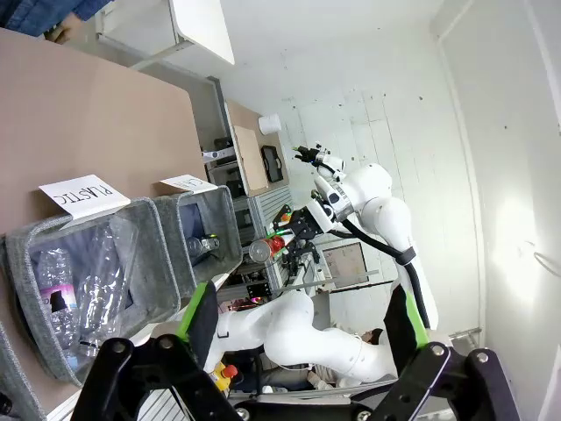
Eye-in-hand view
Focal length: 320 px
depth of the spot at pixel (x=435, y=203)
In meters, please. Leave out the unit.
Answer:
2.72
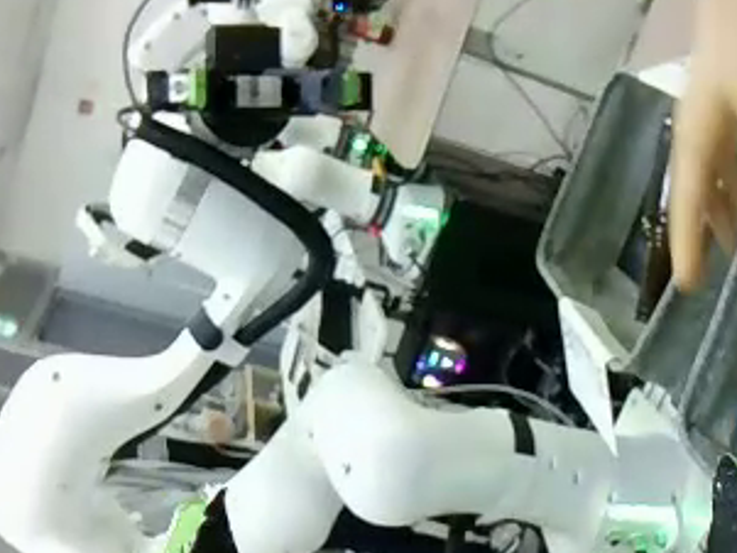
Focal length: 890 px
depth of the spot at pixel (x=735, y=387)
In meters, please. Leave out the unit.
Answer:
0.51
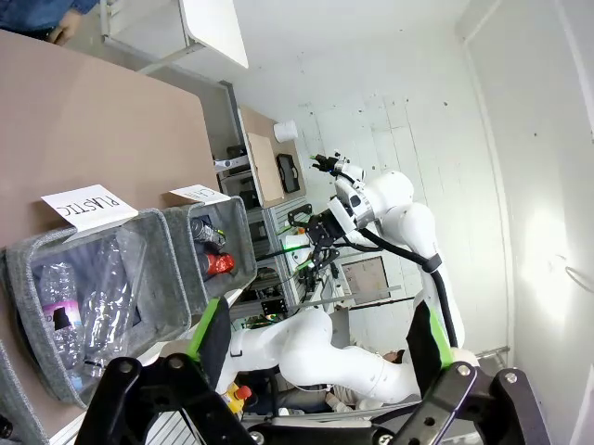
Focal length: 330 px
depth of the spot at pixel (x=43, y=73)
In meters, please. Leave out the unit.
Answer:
0.34
